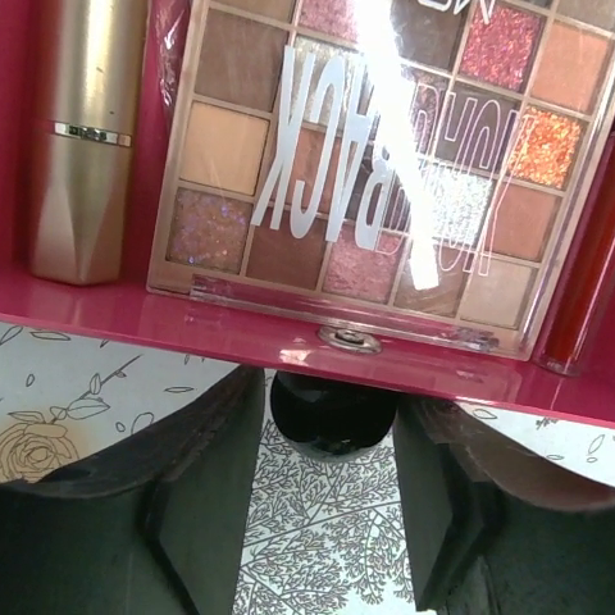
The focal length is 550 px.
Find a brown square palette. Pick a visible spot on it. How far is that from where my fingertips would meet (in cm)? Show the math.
Where the fingertips would meet: pixel (323, 383), depth ≈ 14.9 cm
Brown square palette: pixel (391, 127), depth ≈ 12.9 cm
Forward = object depth − fingertip depth = 12.9 − 14.9 = -2.0 cm
Right of the fingertips ≈ 1.6 cm
Down from the fingertips ≈ -6.2 cm
Straight-line distance = √(forward² + right² + down²) = √((-2.0)² + 1.6² + (-6.2)²) = 6.7 cm
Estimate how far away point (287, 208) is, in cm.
13.0
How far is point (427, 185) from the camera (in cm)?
13.4
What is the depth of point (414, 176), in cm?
13.3
